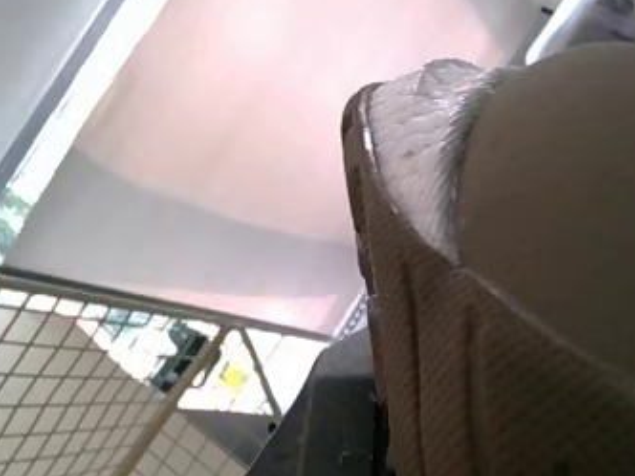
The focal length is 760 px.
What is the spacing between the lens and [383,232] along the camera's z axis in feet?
0.208

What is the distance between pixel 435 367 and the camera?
0.057 meters

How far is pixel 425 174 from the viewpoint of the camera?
64 millimetres

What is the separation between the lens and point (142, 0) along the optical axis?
1.009 metres

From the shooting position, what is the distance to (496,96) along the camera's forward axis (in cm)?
7.1

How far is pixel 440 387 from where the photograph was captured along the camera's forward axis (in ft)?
0.187

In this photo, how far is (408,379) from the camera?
0.195ft

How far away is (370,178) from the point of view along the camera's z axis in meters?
0.066

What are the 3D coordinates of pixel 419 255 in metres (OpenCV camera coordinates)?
(0.008, 0.001, 0.059)

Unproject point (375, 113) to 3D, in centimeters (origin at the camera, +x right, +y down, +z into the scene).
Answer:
(0.6, -1.2, 7.2)

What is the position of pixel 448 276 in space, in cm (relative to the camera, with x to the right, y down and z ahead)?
(1.0, 0.3, 5.8)

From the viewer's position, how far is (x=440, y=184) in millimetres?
64
